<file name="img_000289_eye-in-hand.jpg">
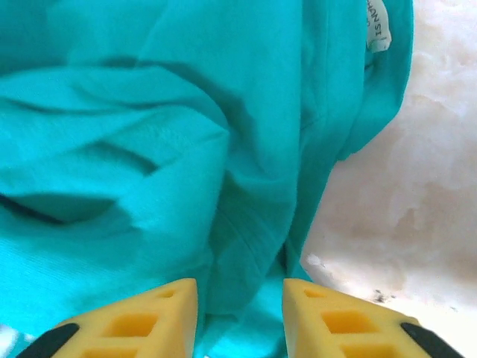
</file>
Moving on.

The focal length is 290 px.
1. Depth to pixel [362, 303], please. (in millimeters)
73
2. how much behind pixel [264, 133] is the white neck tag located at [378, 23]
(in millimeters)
28
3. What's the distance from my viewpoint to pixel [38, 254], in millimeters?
92
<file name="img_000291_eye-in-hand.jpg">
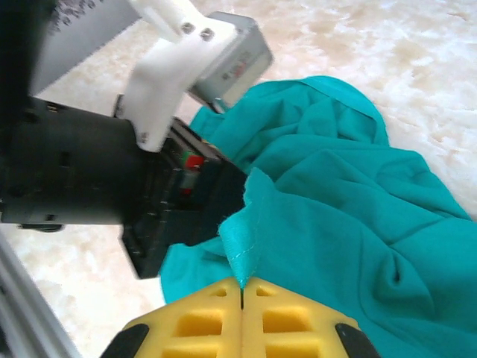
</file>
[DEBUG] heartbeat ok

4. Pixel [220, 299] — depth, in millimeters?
75
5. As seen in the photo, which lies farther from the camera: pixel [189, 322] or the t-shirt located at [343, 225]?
t-shirt located at [343, 225]
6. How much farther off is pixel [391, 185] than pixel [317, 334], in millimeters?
190
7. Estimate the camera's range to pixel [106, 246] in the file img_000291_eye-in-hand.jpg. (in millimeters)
312
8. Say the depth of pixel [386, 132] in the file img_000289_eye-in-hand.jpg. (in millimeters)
165
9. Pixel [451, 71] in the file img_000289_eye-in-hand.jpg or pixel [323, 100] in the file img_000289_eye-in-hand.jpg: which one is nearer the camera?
pixel [323, 100] in the file img_000289_eye-in-hand.jpg
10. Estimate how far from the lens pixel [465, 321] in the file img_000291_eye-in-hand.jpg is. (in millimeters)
181
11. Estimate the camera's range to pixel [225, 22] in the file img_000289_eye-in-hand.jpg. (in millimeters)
122
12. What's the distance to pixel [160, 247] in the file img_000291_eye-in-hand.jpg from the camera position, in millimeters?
138
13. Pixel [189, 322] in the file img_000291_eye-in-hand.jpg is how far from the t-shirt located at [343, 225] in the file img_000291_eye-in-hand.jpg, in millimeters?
146
